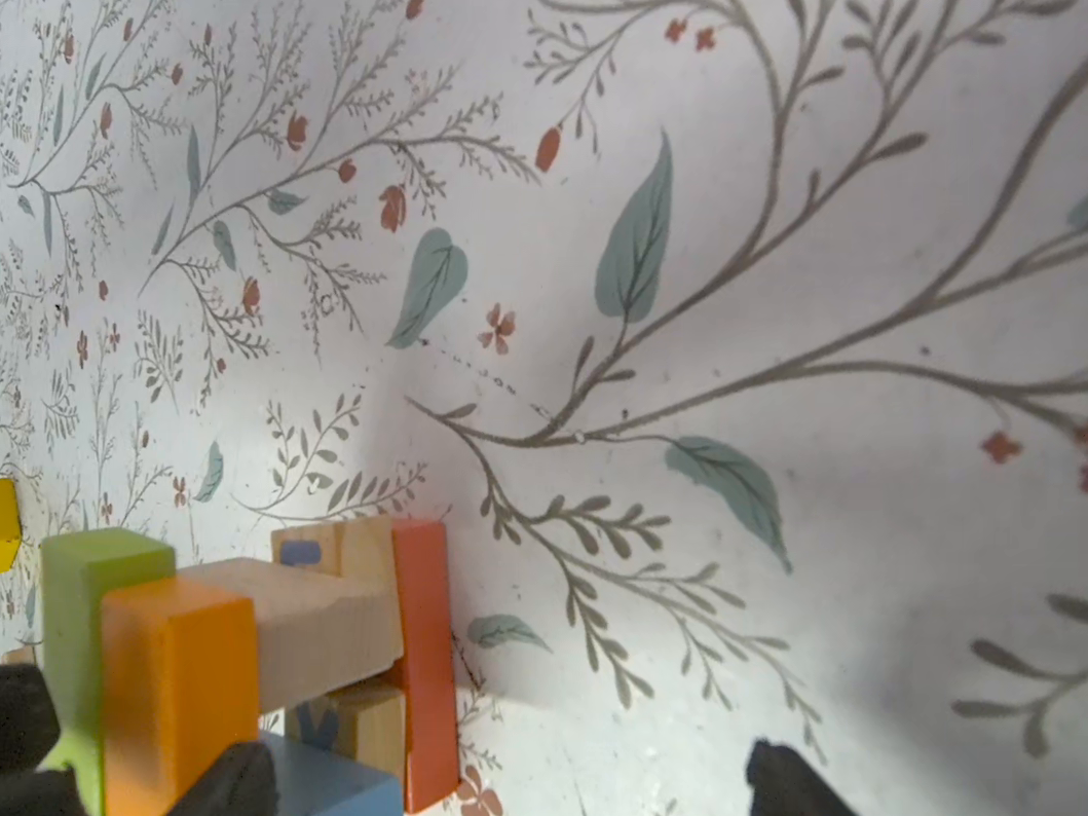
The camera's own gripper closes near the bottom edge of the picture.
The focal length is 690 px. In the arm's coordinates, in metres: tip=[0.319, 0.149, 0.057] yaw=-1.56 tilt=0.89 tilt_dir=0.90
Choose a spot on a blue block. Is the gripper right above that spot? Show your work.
Blue block: at (337, 796)
Going straight down, the gripper lands at: (673, 691)
Gap right in the image ≈ -0.045 m
Gap up in the image ≈ -0.018 m
Image right, in the arm's axes = (cos(yaw), sin(yaw)) = (cos(-1.56), sin(-1.56)) = (0.011, -1.000)
Image up, in the arm's axes = (-sin(yaw), cos(yaw)) = (1.000, 0.011)
Move = gap right * image right + gap up * image up = -0.045 * (0.011, -1.000) + (-0.018) * (1.000, 0.011) = (-0.018, 0.045) m
Target = tip + move = (0.319, 0.149) + (-0.018, 0.045) = (0.301, 0.194) m
Distance to move = sqrt((-0.018)^2 + 0.045^2) = 0.048 m
Lined up (within 0.02 m)? 0.048 >= 0.02, so no
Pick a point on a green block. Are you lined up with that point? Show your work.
Green block: at (98, 560)
Going straight down, the gripper lands at: (673, 691)
Gap right in the image ≈ -0.071 m
Gap up in the image ≈ 0.024 m
Image right, in the arm's axes = (cos(yaw), sin(yaw)) = (cos(-1.56), sin(-1.56)) = (0.011, -1.000)
Image up, in the arm's axes = (-sin(yaw), cos(yaw)) = (1.000, 0.011)
Move = gap right * image right + gap up * image up = -0.071 * (0.011, -1.000) + 0.024 * (1.000, 0.011) = (0.023, 0.071) m
Target = tip + move = (0.319, 0.149) + (0.023, 0.071) = (0.342, 0.220) m
Distance to move = sqrt(0.023^2 + 0.071^2) = 0.075 m
Lined up (within 0.02 m)? 0.075 >= 0.02, so no
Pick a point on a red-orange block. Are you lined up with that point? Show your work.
Red-orange block: at (426, 676)
Going straight down, the gripper lands at: (673, 691)
Gap right in the image ≈ -0.058 m
Gap up in the image ≈ -0.008 m, ignoring height (the point only appears above the landing spot because of the viewpoint)
Image right, in the arm's axes = (cos(yaw), sin(yaw)) = (cos(-1.56), sin(-1.56)) = (0.011, -1.000)
Image up, in the arm's axes = (-sin(yaw), cos(yaw)) = (1.000, 0.011)
Move = gap right * image right + gap up * image up = -0.058 * (0.011, -1.000) + (-0.008) * (1.000, 0.011) = (-0.009, 0.058) m
Target = tip + move = (0.319, 0.149) + (-0.009, 0.058) = (0.310, 0.207) m
Distance to move = sqrt((-0.009)^2 + 0.058^2) = 0.059 m
Lined up (within 0.02 m)? 0.059 >= 0.02, so no
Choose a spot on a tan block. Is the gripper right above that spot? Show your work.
Tan block: at (330, 625)
Going straight down, the gripper lands at: (673, 691)
Gap right in the image ≈ -0.043 m
Gap up in the image ≈ 0.012 m
Image right, in the arm's axes = (cos(yaw), sin(yaw)) = (cos(-1.56), sin(-1.56)) = (0.011, -1.000)
Image up, in the arm's axes = (-sin(yaw), cos(yaw)) = (1.000, 0.011)
Move = gap right * image right + gap up * image up = -0.043 * (0.011, -1.000) + 0.012 * (1.000, 0.011) = (0.012, 0.043) m
Target = tip + move = (0.319, 0.149) + (0.012, 0.043) = (0.331, 0.192) m
Distance to move = sqrt(0.012^2 + 0.043^2) = 0.045 m
Lined up (within 0.02 m)? 0.045 >= 0.02, so no
